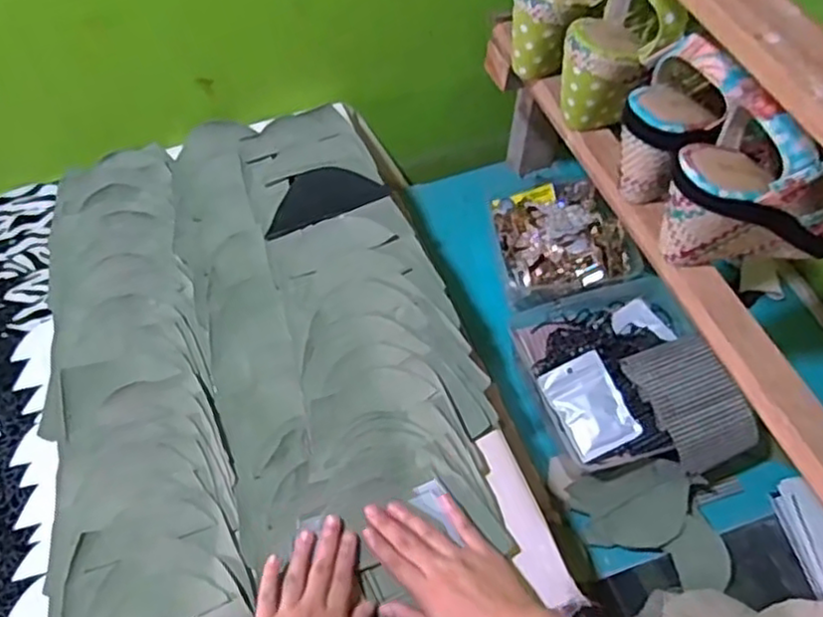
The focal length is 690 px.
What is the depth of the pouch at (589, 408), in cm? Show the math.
Edge pixels: (562, 363), (611, 453)
Real span ≈ 10.4 cm
Span in the image = √((611 − 562)² + (453 − 363)²) = 102 px
Depth = focal length × real span ÷ span in the image = 690 × 10.4 ÷ 102 = 70.4 cm
